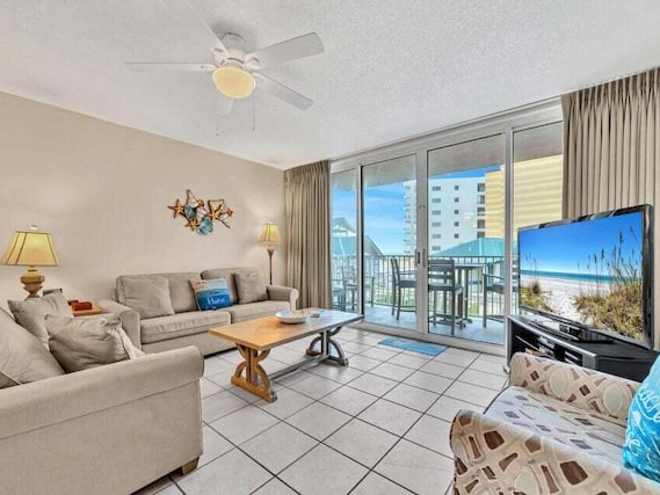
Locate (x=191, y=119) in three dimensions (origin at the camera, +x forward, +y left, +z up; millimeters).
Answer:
(3026, 1428, 1319)

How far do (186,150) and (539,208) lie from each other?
4.08 meters

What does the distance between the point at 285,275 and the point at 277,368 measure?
2361 millimetres

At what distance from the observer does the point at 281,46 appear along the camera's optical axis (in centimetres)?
163

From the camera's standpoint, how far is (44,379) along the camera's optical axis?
3.69ft

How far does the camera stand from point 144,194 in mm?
3386

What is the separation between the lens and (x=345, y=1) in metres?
1.59

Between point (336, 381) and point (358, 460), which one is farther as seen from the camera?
point (336, 381)

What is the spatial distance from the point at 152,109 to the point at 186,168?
38.7 inches

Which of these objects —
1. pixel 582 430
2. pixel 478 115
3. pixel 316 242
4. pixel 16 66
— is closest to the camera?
pixel 582 430

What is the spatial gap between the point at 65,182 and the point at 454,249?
4.18 metres

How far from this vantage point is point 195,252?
3.85 metres

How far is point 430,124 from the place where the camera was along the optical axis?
3.22 meters

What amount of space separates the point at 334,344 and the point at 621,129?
2968mm

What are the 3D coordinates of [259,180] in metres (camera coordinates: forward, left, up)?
(4.59, 1.11, 1.05)

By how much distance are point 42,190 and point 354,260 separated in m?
3.55

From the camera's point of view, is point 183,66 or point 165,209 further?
point 165,209

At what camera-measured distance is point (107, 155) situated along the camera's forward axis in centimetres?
311

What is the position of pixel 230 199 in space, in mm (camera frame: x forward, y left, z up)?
(4210, 1437, 685)

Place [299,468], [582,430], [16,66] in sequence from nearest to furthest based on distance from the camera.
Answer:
[582,430]
[299,468]
[16,66]

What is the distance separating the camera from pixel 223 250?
4148 mm

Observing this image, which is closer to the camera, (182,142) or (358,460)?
(358,460)

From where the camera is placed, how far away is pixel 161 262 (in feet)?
11.6
